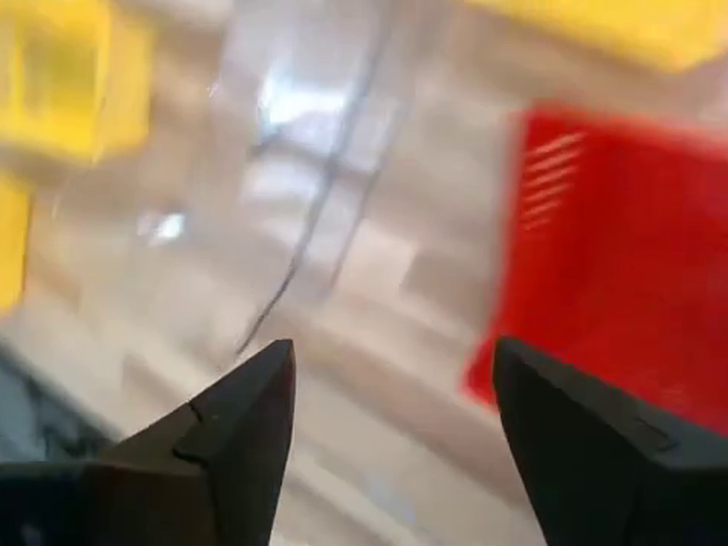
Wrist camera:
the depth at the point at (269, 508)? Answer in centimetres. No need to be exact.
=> 8 centimetres
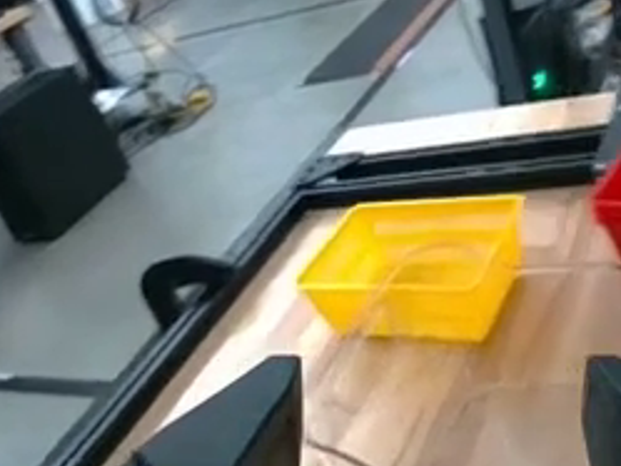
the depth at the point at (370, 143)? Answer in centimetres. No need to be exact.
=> 95 centimetres
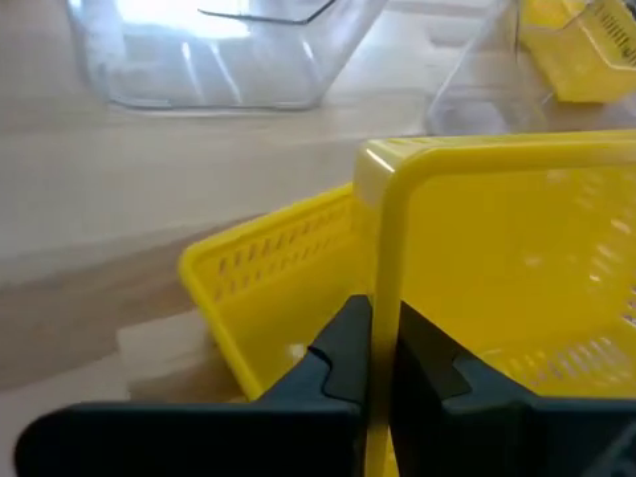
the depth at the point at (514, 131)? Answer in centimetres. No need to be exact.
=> 39 centimetres
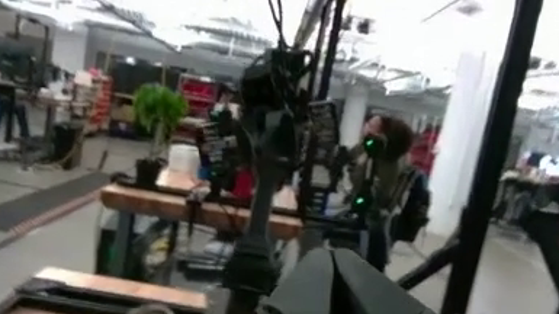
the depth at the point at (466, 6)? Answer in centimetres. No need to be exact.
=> 524 centimetres
